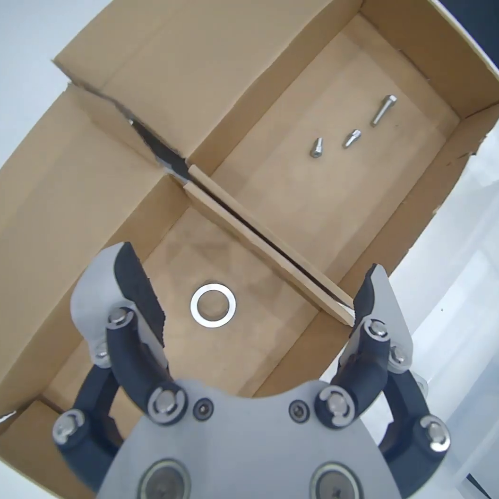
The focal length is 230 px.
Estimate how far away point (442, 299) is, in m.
0.304
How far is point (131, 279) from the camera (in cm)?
8.9
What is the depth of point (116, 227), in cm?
19.1
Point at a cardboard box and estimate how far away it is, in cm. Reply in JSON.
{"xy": [236, 83], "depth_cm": 19.5}
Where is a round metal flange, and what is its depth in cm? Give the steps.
Position in the image: (213, 286)
Opposite edges: (190, 305), (236, 305)
Apparent size = 236 - 190 = 46 px
Actual size ≈ 5.1 cm
Depth = focal length * actual size / apparent size = 230 * 5.1 / 46 = 25.5 cm
